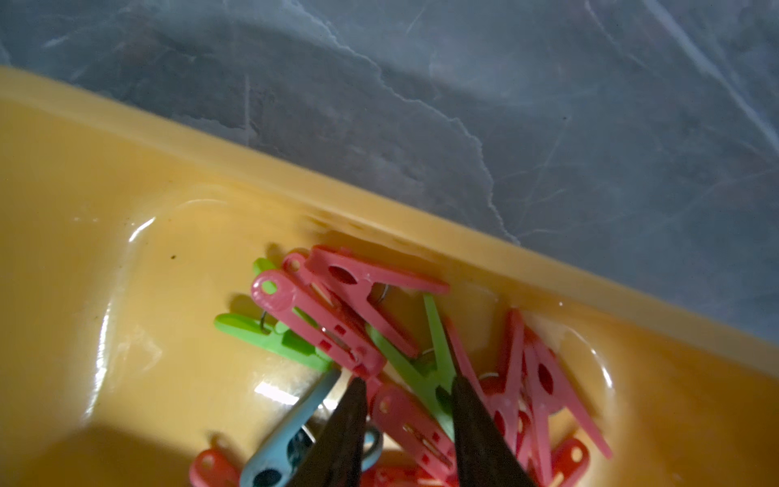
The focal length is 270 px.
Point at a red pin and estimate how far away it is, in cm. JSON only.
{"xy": [412, 425], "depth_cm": 10.1}
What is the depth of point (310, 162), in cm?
11.6
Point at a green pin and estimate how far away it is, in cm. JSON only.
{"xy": [434, 379], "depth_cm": 10.3}
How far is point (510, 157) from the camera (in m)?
0.116
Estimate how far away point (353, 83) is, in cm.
11.5
